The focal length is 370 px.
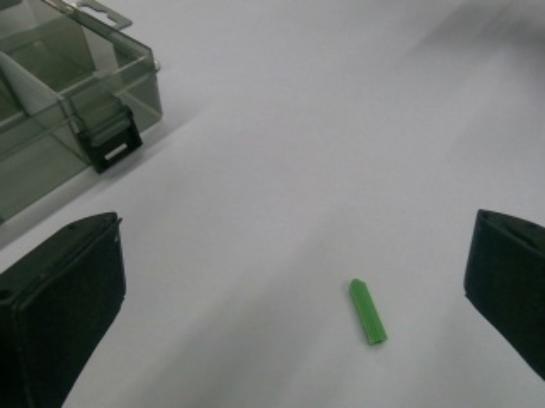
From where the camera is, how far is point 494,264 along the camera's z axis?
84mm

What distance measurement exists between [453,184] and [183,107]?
0.154 meters

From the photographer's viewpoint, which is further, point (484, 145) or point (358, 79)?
point (358, 79)

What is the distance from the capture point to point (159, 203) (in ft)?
0.563

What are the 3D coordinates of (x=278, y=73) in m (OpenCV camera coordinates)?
(0.004, -0.085, 0.241)

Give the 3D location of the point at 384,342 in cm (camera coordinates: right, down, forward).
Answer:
(4.2, 5.3, 14.3)

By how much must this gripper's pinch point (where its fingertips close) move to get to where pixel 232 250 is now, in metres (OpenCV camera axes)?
(-0.022, 0.013, 0.047)

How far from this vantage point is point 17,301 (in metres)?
0.054

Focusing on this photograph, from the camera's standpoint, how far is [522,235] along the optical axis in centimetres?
7.8

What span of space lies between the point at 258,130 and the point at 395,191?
81 mm

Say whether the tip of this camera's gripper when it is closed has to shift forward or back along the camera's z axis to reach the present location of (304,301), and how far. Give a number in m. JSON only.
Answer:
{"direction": "forward", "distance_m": 0.036}

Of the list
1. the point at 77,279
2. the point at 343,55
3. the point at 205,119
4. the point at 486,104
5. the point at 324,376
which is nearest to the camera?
the point at 77,279

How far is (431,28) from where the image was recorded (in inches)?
11.52

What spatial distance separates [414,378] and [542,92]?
8.64 inches

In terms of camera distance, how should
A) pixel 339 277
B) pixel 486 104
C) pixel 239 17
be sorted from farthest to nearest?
pixel 239 17
pixel 486 104
pixel 339 277

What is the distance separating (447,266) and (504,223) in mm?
89

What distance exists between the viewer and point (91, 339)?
2.89 inches

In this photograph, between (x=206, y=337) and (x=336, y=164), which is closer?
(x=206, y=337)

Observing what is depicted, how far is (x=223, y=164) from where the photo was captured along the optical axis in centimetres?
19.0

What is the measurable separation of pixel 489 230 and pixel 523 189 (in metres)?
0.140

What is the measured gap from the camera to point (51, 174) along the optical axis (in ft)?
0.530

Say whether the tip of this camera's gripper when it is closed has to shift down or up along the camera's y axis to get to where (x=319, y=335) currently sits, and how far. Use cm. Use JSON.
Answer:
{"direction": "down", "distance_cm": 4.3}

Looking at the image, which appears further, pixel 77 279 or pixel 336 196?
pixel 336 196

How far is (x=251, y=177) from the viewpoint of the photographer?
0.610 feet

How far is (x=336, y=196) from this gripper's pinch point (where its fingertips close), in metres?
0.076

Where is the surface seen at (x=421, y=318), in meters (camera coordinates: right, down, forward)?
(0.059, 0.046, 0.150)

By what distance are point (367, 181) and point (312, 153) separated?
0.105 ft
